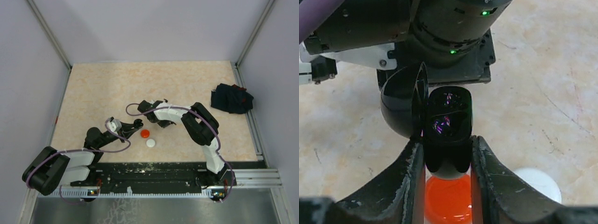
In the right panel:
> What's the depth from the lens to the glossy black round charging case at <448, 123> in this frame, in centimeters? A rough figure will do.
Around 14 centimeters
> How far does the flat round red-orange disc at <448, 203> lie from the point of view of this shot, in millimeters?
Around 249 millimeters
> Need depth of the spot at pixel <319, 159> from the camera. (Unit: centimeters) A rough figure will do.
Around 30 centimeters
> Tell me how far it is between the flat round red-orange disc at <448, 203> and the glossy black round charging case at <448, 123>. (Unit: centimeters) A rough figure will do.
Around 13 centimeters
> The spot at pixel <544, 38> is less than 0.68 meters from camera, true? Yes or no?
Yes
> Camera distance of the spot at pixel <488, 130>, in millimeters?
Around 319 millimeters
